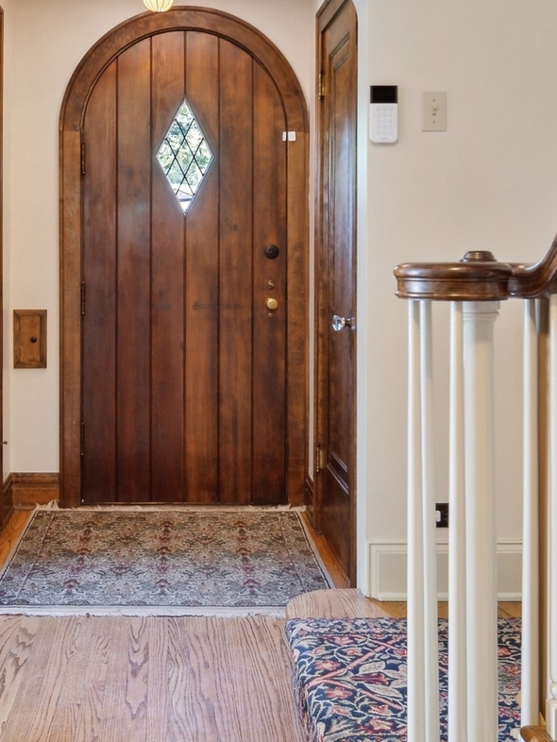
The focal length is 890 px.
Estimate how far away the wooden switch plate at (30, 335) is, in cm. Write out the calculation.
Opposite edges: (30, 309), (30, 368)
Actual span ≈ 26.3 cm
Span in the image = 368 - 309 = 59 px
Distance from the camera = focal length × actual span / span in the image = 890 × 26.3 / 59 = 396.7 cm
